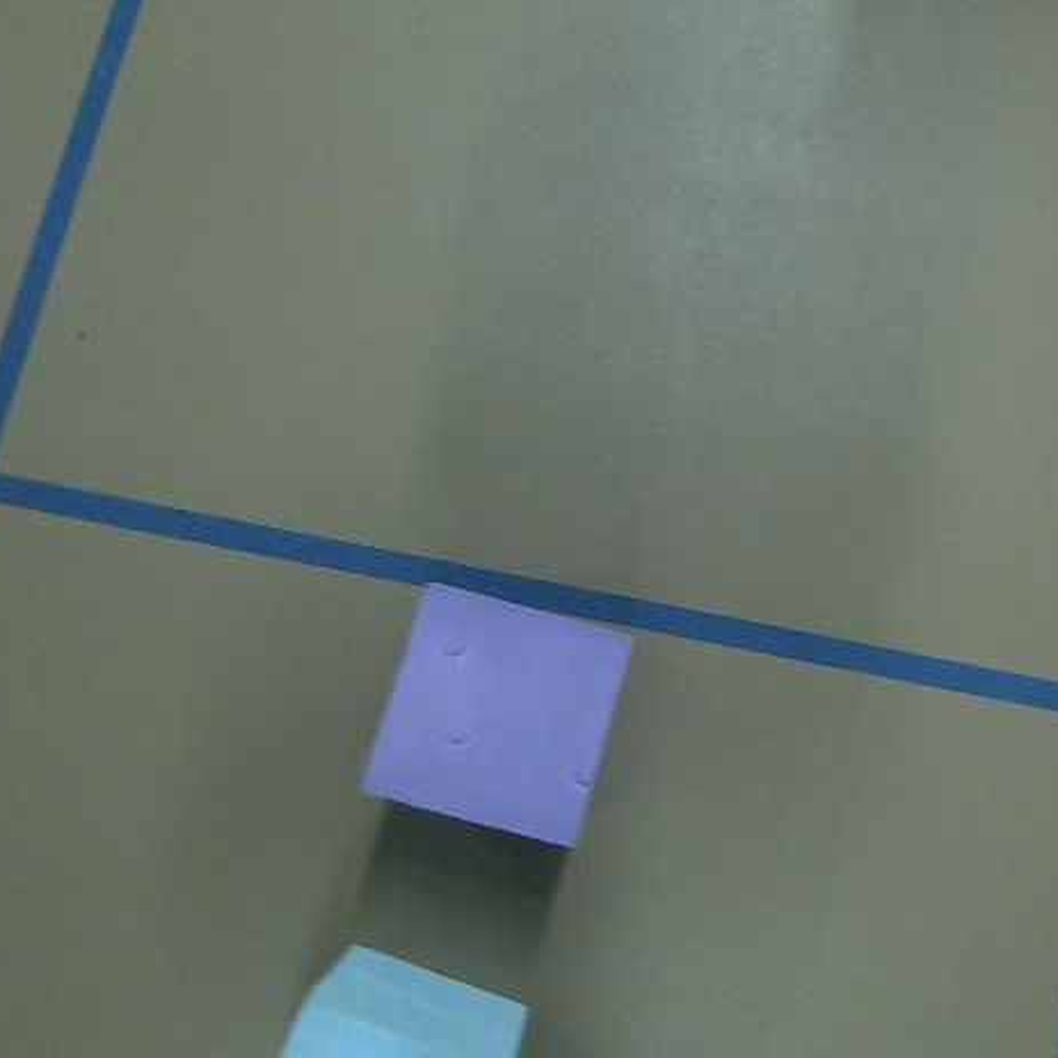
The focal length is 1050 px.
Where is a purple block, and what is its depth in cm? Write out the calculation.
Location: (497, 720)
Edges: (468, 819), (526, 609)
Size in pixels = sqrt((526 - 468)^2 + (819 - 609)^2) = 218 px
Physical size ≈ 5.7 cm
Depth = focal length * physical size / size in pixels = 1050 * 5.7 / 218 = 27.5 cm
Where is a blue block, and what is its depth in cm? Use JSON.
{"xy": [380, 1006], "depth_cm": 29.1}
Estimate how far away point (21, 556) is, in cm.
34.2
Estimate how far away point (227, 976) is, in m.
0.324
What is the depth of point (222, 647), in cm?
34.0
